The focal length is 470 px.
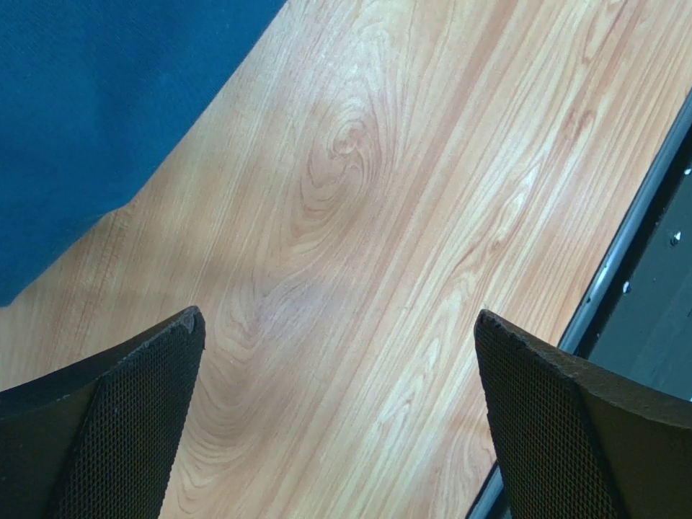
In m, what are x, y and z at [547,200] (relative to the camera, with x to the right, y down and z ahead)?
(0.098, -0.029, 0.229)

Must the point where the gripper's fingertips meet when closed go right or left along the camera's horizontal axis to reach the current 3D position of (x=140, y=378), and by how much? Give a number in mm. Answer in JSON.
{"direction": "left", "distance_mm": 43}

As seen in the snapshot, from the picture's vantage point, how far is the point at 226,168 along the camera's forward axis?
0.17m

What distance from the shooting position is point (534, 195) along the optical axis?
0.23m

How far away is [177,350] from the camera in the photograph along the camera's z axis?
0.12 metres

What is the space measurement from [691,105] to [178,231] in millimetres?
266

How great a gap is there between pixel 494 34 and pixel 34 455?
20.3 centimetres

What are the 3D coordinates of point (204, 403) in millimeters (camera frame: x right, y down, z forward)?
(-58, 59, 190)

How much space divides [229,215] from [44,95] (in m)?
0.07

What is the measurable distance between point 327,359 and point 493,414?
9.1 cm

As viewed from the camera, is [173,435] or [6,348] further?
[6,348]

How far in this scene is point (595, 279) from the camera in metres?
0.26

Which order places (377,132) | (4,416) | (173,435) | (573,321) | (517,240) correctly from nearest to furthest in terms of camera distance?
(4,416) → (173,435) → (377,132) → (517,240) → (573,321)

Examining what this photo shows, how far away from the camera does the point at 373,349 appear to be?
215mm

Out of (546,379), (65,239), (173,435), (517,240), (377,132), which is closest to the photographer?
(546,379)

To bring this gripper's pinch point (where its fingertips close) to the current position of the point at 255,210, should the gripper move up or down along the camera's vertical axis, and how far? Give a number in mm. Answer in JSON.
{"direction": "up", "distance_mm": 39}

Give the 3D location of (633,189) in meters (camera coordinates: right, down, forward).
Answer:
(0.153, -0.038, 0.250)

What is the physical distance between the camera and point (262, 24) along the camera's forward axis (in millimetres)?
155

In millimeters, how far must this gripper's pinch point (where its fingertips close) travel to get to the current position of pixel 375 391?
87

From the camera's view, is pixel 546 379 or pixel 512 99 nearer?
pixel 546 379

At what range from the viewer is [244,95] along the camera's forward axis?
161 mm

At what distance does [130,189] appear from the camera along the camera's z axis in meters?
0.15

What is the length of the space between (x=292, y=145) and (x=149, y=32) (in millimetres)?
58

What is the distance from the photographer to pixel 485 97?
199 mm

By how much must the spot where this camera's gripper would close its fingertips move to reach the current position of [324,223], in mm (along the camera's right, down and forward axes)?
(-6, -35, 38)

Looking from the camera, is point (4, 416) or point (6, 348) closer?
point (4, 416)

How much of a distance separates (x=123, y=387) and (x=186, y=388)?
0.130 feet
